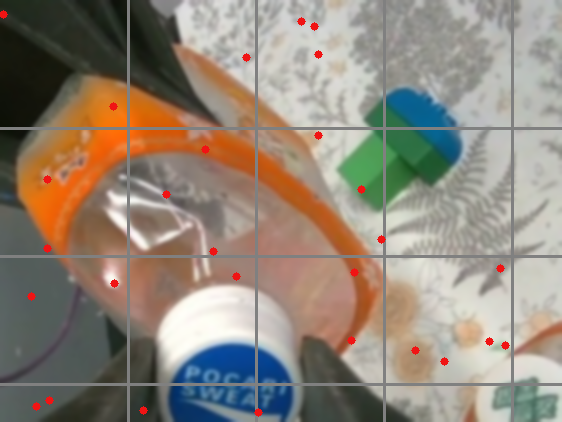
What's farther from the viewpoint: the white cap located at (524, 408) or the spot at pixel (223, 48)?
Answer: The spot at pixel (223, 48).
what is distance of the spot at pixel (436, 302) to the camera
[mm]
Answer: 449 mm.
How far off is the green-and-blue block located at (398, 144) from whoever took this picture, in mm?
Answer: 479 mm.
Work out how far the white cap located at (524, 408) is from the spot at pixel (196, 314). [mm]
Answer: 109 mm.
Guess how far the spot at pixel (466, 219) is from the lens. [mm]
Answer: 462 mm.
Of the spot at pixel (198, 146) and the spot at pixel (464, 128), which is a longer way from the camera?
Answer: The spot at pixel (464, 128).
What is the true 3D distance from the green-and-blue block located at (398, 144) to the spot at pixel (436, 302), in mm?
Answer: 110 mm.
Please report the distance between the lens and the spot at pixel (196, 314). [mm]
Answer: 136 mm.
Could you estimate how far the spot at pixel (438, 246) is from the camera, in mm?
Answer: 466 mm.
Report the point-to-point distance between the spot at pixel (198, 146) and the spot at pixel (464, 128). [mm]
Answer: 354 mm.
